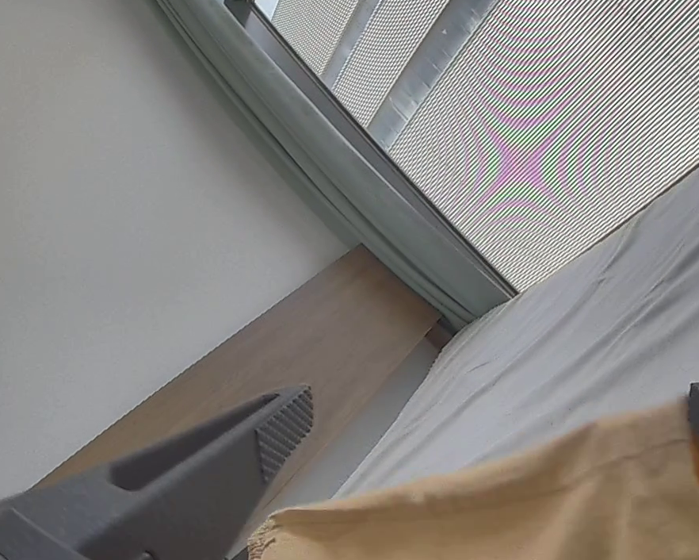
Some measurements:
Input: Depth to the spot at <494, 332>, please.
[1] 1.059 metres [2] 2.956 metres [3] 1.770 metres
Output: [1] 1.059 metres
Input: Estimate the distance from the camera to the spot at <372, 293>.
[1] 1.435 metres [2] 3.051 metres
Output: [1] 1.435 metres
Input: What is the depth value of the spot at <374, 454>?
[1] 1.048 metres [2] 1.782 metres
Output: [1] 1.048 metres
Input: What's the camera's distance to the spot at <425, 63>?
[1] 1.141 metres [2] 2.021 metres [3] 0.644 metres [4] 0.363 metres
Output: [1] 1.141 metres
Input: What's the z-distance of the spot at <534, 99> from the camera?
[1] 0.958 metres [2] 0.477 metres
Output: [1] 0.958 metres
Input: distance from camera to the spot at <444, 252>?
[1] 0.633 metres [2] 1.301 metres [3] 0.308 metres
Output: [2] 1.301 metres
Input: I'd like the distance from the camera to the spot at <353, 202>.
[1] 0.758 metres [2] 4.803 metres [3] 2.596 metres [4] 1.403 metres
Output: [4] 1.403 metres
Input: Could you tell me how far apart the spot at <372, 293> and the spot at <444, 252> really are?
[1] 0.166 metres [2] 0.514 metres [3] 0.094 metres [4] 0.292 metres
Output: [4] 0.292 metres
